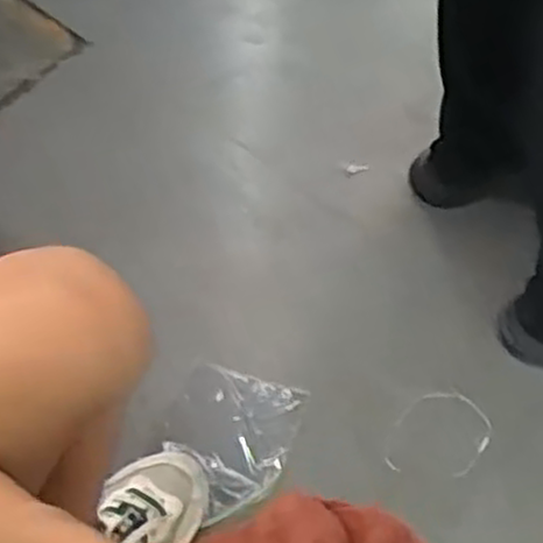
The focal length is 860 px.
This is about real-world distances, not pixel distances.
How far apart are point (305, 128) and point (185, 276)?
0.266m

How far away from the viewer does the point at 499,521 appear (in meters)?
0.884

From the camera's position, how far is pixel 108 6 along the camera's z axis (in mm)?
1335

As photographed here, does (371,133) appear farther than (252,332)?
Yes

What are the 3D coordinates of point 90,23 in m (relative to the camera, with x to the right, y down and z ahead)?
(-0.272, -0.371, 1.287)

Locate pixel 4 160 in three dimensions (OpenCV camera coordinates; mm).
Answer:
(-359, -149, 1144)

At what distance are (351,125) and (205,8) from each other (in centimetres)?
32.4

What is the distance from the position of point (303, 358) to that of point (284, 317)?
5.8cm

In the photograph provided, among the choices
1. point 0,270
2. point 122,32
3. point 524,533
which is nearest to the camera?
point 0,270

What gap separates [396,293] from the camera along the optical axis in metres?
1.054

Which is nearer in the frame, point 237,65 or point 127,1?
point 237,65

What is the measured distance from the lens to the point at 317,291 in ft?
3.503

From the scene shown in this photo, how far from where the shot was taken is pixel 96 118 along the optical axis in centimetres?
117.3

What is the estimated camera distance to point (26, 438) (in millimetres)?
444

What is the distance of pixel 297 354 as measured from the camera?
101.7 centimetres

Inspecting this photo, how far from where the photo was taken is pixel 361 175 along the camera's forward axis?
1.126 m

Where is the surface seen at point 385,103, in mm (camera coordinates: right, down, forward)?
(148, -221, 1142)

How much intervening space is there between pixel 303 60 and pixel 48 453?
93.4 cm

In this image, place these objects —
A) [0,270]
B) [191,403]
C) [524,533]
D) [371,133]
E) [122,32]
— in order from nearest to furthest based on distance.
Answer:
[0,270]
[524,533]
[191,403]
[371,133]
[122,32]

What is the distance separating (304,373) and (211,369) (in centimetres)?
10.9

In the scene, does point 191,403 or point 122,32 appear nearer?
point 191,403

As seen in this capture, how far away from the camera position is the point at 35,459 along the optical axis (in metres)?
0.448

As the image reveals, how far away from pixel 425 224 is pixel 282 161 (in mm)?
207
